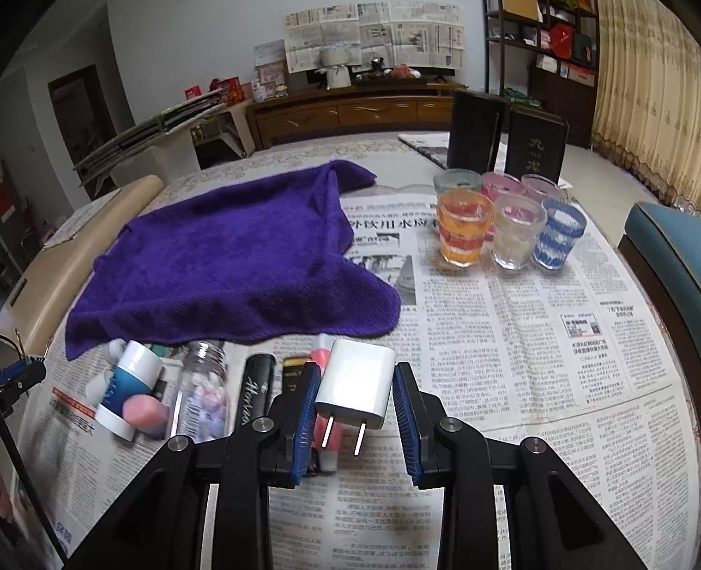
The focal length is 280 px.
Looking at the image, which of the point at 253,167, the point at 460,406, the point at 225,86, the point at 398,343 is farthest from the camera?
the point at 225,86

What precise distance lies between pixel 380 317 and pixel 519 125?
0.303m

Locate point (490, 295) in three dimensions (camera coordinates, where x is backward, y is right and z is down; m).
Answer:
(-0.208, 0.112, 0.007)

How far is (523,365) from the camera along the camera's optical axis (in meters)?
0.160

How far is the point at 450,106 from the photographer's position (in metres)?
1.654

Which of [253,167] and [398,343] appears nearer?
[398,343]

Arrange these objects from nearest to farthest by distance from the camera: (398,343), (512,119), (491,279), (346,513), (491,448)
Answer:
(491,448), (346,513), (398,343), (491,279), (512,119)

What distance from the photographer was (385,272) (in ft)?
0.781

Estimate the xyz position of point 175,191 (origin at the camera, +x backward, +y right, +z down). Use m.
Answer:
(-0.502, -0.373, -0.204)

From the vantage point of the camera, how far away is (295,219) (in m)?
0.309

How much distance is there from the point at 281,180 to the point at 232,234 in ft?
0.301

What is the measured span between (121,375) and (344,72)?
2104 millimetres

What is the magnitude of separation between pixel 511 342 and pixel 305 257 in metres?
0.188

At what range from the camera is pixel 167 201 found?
469mm

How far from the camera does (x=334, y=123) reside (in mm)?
1816

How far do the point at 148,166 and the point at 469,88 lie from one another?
2350 millimetres

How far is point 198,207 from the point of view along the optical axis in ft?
1.145

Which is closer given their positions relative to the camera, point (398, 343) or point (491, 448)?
point (491, 448)

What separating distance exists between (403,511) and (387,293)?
14.4 cm

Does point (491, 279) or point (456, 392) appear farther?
point (491, 279)

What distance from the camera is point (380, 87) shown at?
5.290 feet

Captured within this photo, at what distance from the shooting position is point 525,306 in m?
0.195

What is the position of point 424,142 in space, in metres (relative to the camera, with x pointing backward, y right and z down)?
(-0.464, 0.134, -0.264)
